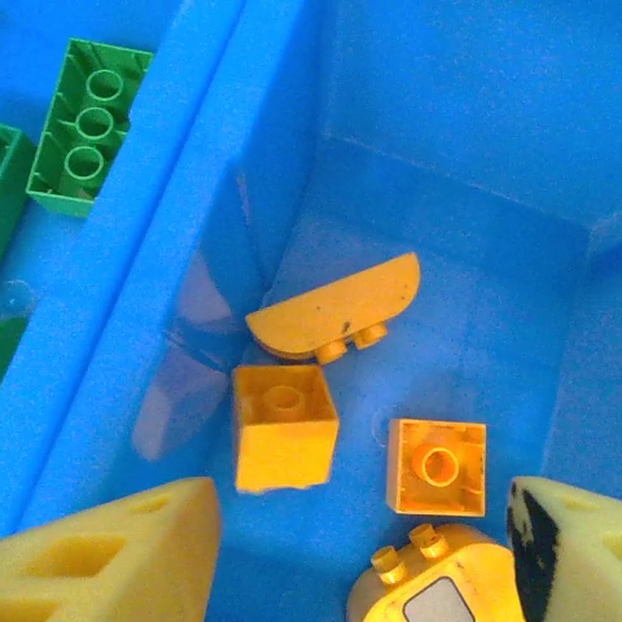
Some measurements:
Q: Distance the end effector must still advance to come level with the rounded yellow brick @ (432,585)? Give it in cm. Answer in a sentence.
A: The approach depth from the fingertips to the rounded yellow brick @ (432,585) is about 4 centimetres.
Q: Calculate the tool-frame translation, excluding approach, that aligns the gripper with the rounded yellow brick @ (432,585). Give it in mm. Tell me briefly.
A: Shift 23 millimetres right and 77 millimetres down.
